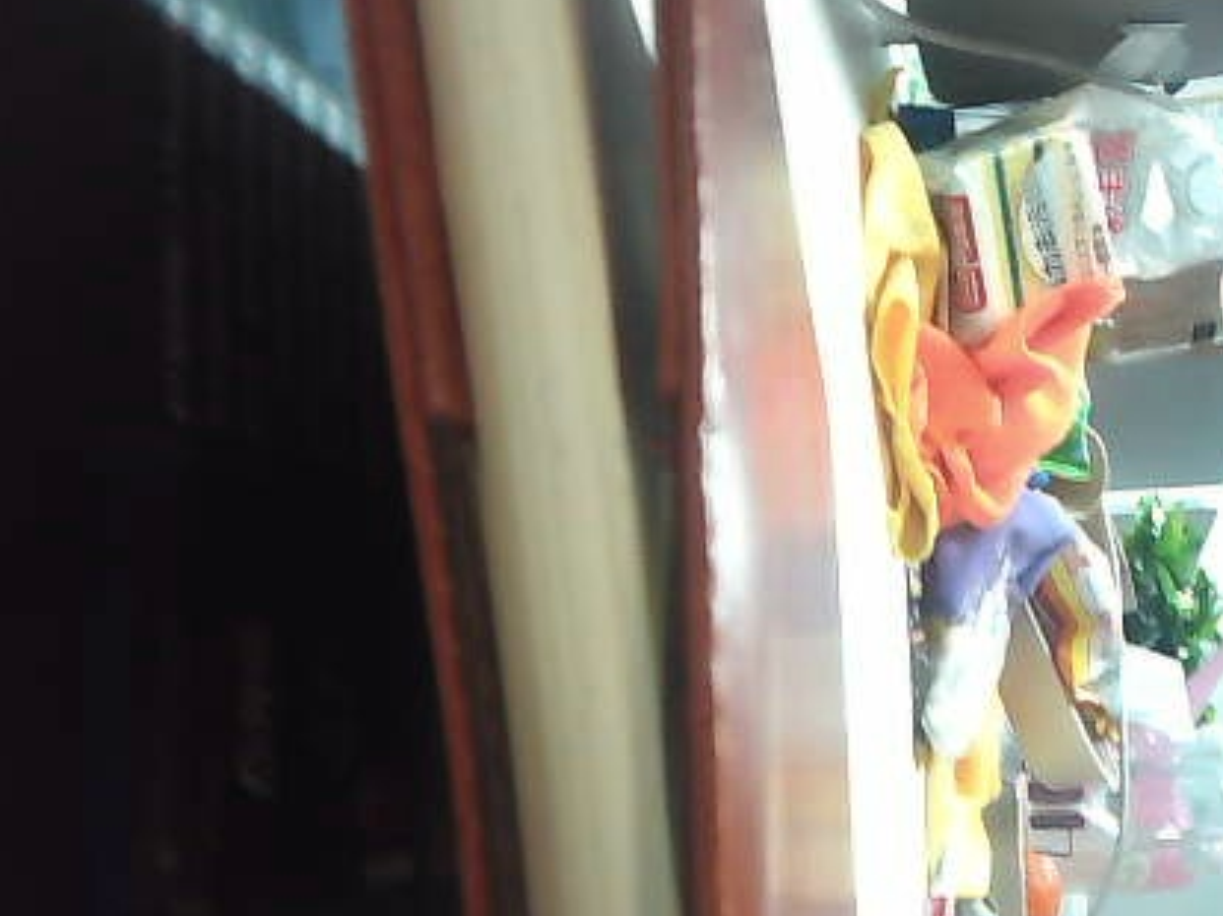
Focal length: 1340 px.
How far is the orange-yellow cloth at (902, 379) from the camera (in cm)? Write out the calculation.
Actual span ≈ 24.2 cm
Opposite edges: (902, 134), (902, 556)
Apparent span = 556 - 134 = 422 px
Depth = focal length × actual span / apparent span = 1340 × 24.2 / 422 = 76.8 cm
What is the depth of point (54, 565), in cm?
12.5
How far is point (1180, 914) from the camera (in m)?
4.486
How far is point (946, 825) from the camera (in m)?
0.901
